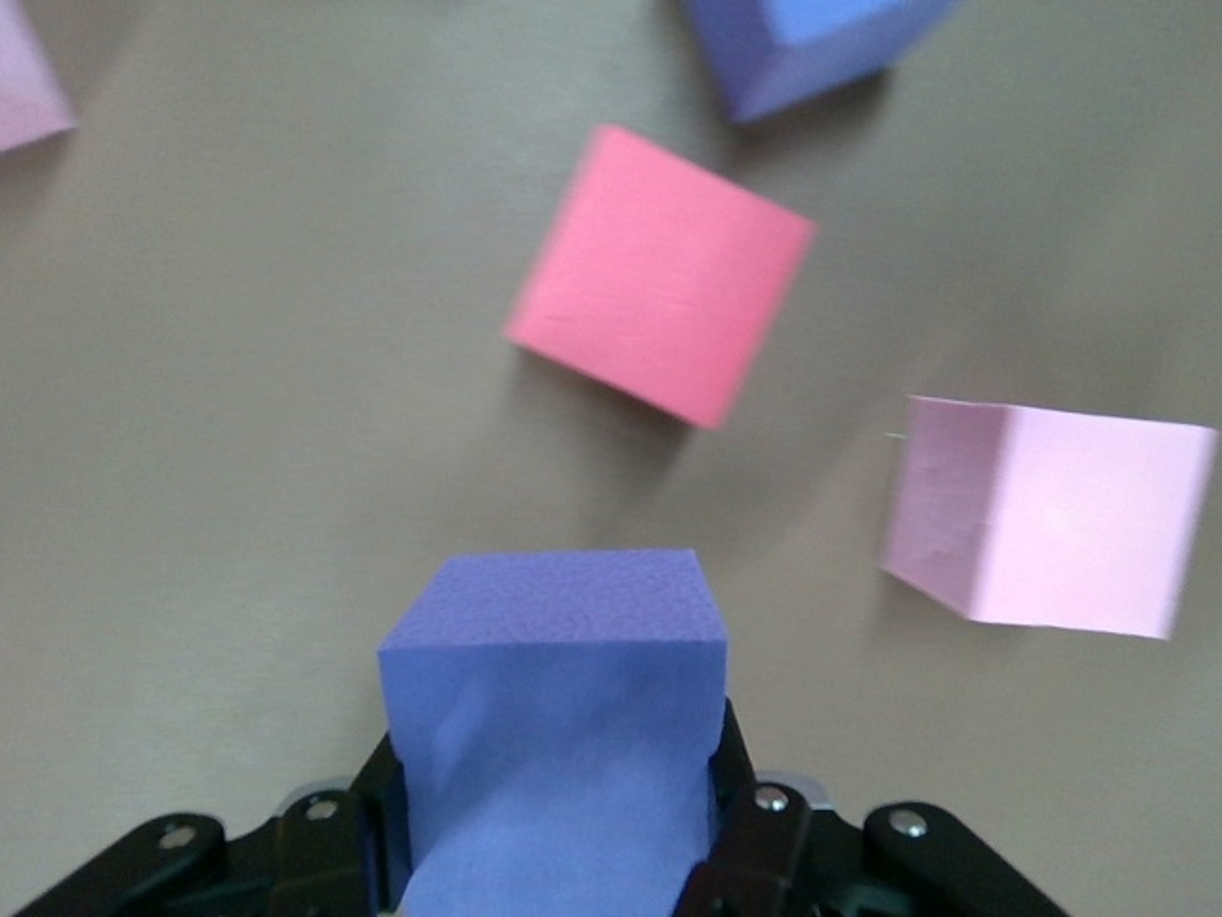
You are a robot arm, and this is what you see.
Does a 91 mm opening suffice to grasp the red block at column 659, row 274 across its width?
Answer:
Yes
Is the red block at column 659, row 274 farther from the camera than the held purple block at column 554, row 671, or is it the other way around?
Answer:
The red block is more distant.
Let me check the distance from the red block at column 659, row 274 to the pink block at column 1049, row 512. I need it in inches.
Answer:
That's roughly 5.1 in.
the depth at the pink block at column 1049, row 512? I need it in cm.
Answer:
It's 20.8 cm away.
